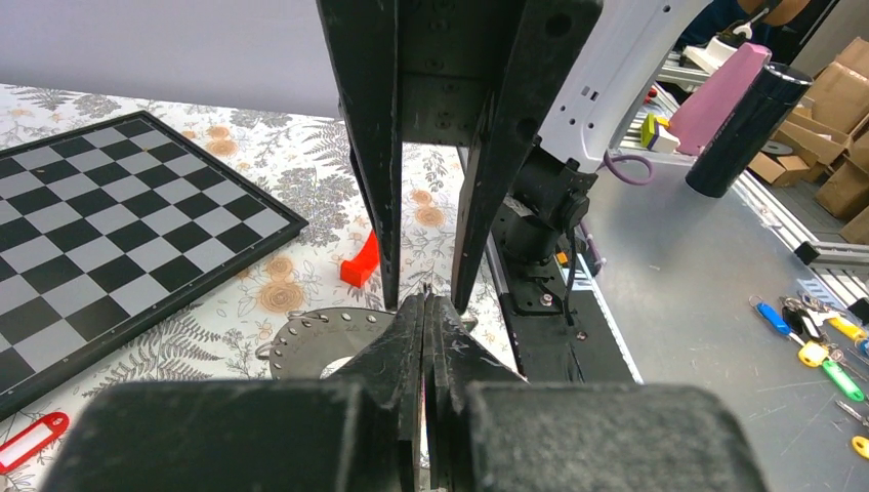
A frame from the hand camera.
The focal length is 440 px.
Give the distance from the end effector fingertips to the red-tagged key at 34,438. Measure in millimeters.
Roughly 357mm.

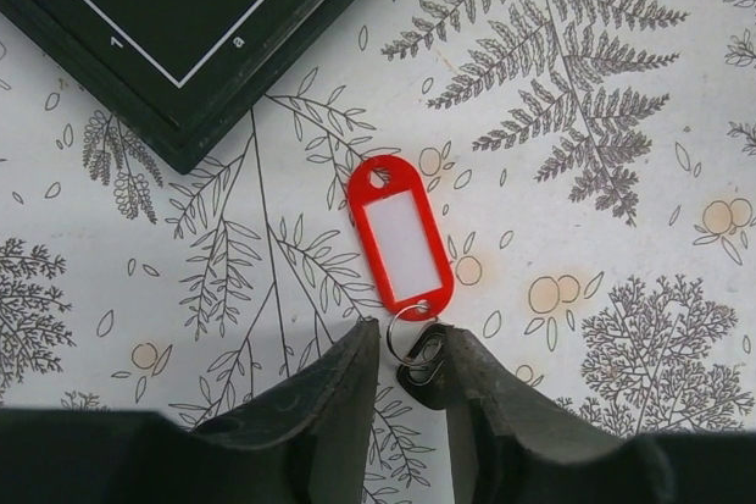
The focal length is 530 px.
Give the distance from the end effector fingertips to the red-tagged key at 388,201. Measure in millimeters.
Roughly 40mm.

